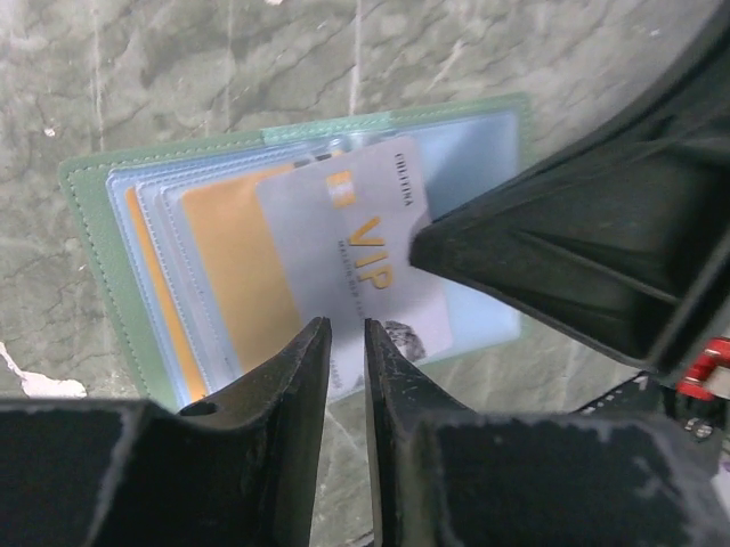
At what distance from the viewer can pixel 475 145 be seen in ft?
0.564

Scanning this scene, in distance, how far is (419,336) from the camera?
183mm

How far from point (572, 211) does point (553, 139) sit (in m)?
0.069

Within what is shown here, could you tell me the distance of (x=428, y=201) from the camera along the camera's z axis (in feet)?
0.554

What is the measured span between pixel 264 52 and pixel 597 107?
13.9 cm

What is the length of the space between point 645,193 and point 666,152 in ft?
0.044

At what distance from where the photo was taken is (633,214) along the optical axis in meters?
0.123

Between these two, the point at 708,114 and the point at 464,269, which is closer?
the point at 708,114

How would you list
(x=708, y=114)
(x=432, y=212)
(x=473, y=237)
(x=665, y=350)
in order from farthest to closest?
(x=432, y=212) > (x=473, y=237) > (x=665, y=350) > (x=708, y=114)

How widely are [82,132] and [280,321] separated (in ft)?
0.273

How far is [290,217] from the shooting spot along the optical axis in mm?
149

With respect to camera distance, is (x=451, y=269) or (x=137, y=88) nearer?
(x=137, y=88)

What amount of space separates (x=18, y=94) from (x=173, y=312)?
0.245 ft

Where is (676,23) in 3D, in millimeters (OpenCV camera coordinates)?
(133, -108, 188)

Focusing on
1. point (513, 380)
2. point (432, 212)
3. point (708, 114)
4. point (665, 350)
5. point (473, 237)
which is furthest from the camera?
point (513, 380)

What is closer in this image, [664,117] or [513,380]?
[664,117]

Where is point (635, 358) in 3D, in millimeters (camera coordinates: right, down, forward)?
(79, 24, 128)

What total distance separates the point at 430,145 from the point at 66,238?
124 mm

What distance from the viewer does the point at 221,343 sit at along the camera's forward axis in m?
0.157

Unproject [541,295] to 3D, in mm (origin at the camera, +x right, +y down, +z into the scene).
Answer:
(58, 6, 145)

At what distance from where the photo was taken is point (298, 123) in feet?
0.481

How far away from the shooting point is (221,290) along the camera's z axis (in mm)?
150

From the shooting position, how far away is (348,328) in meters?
0.170
